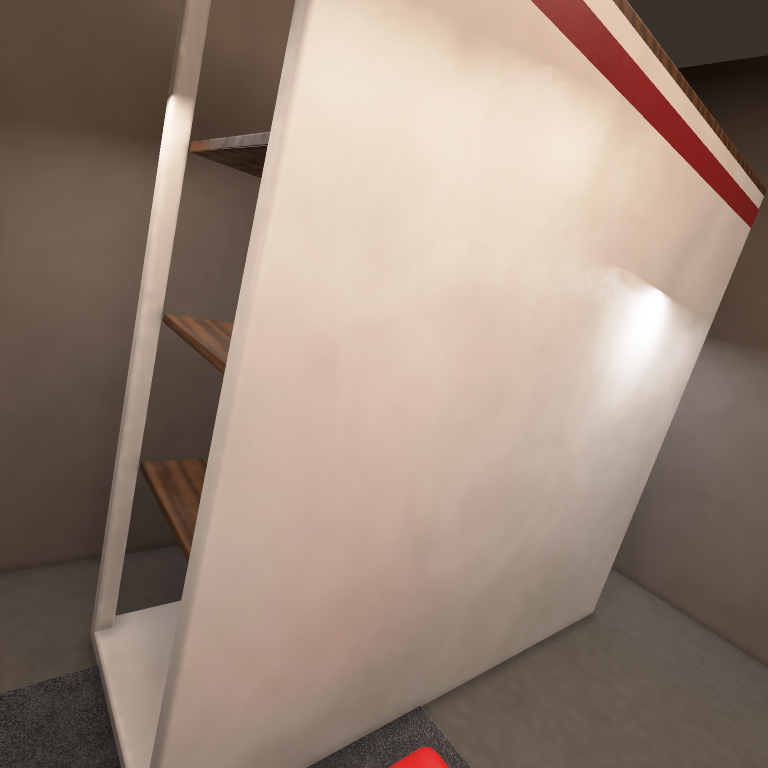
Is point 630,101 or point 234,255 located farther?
point 234,255

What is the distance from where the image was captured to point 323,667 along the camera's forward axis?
1.08 m

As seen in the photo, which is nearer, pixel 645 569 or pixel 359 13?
pixel 359 13

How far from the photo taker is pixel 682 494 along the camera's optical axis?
2.38 metres

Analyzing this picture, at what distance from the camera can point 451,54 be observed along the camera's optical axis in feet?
2.49

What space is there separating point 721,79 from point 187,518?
303.3cm

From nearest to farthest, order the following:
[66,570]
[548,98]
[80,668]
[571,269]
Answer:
[548,98], [571,269], [80,668], [66,570]

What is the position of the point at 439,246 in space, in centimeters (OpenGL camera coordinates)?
(10.2, 25.2, -87.7)

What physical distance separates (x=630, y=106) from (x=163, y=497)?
1.40m

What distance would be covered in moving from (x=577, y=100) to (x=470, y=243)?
1.260ft

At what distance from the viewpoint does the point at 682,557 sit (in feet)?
7.75

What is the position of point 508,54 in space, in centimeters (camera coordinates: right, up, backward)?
(21.5, 57.0, -82.8)

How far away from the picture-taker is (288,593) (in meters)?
0.94

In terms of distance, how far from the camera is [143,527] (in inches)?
69.20

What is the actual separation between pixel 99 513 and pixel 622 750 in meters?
1.85

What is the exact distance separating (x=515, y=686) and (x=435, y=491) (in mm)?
971

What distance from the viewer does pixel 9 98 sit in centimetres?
117.5

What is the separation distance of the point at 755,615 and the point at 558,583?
3.636 feet

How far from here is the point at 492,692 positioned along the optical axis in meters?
1.56

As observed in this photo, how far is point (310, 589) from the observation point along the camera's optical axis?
3.180ft

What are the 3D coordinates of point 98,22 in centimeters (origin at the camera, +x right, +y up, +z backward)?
(-73.2, 92.7, -122.8)

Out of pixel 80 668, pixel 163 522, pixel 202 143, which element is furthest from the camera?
pixel 163 522

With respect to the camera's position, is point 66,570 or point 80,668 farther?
point 66,570
